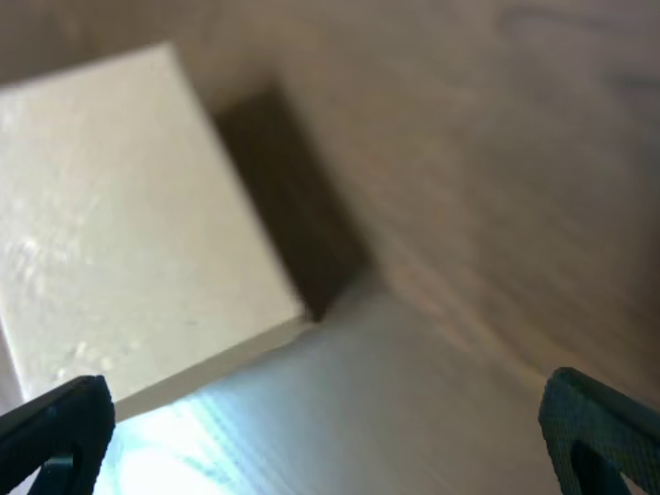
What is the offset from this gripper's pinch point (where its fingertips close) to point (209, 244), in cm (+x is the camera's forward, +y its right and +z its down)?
(14.7, -6.4, -3.6)

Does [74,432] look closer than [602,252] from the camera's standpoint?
Yes

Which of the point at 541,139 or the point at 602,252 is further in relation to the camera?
the point at 541,139

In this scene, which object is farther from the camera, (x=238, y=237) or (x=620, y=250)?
(x=620, y=250)

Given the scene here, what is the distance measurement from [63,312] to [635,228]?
37.6 centimetres

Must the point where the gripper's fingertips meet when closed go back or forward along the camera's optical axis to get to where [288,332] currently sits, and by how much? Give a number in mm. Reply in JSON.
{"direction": "forward", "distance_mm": 170}

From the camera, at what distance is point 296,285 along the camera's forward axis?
1.122ft

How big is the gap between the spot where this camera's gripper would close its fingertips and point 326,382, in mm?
238

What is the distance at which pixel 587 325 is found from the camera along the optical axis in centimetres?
31.7

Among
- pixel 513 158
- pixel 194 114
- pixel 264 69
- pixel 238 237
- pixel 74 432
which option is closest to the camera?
pixel 74 432

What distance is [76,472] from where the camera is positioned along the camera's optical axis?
8.3 centimetres

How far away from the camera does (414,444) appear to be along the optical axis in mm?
309

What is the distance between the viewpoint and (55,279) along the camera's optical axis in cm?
22.2

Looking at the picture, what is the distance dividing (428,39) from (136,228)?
28.9 cm

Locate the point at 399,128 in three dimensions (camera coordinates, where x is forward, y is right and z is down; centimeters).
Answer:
(36.4, 5.6, -9.7)

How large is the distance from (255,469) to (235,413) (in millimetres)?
41

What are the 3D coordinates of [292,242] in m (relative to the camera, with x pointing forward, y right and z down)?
(0.350, -0.030, -0.004)

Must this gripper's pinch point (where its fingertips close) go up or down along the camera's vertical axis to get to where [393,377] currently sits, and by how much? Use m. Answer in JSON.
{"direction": "down", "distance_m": 0.059}

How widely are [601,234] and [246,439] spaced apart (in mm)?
300

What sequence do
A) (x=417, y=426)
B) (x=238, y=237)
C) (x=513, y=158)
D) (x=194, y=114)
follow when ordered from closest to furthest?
(x=238, y=237) < (x=194, y=114) < (x=417, y=426) < (x=513, y=158)

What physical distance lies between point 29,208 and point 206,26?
0.253 m

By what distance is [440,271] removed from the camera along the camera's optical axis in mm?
335

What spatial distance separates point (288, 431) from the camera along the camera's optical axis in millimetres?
319

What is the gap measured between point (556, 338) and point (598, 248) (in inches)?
2.95

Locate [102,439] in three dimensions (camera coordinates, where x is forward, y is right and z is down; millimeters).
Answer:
(93, -48, 41)

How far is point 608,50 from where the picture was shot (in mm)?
362

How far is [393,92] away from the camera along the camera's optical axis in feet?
1.218
